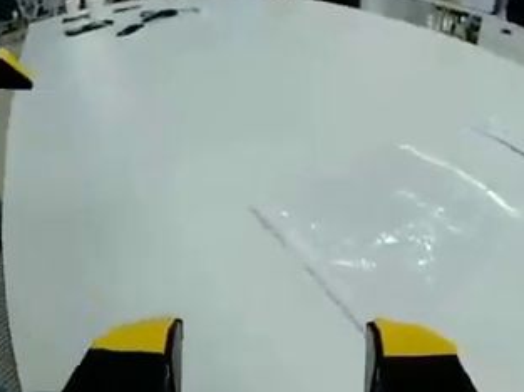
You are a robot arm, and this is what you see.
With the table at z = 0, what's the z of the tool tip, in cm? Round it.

about 9 cm

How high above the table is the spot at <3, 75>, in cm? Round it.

about 14 cm

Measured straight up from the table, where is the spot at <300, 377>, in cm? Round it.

about 0 cm

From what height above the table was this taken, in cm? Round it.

about 20 cm

